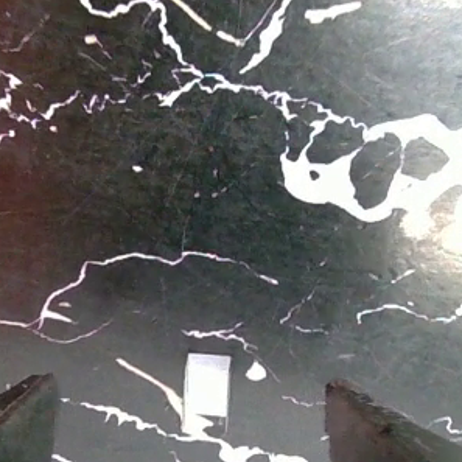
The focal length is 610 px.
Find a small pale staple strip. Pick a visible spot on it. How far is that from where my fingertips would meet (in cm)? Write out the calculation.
Where the fingertips would meet: at (188, 389), depth ≈ 14.9 cm
Small pale staple strip: at (206, 391), depth ≈ 17.4 cm
Forward = object depth - fingertip depth = 17.4 - 14.9 = 2.5 cm
Right of the fingertips ≈ 0.5 cm
Down from the fingertips ≈ 0.4 cm
Total distance = sqrt(forward^2 + right^2 + down^2) = sqrt(2.5^2 + 0.5^2 + 0.4^2) = 2.6 cm
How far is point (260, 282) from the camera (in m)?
0.16
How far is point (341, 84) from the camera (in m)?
0.13
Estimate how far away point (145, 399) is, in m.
0.18
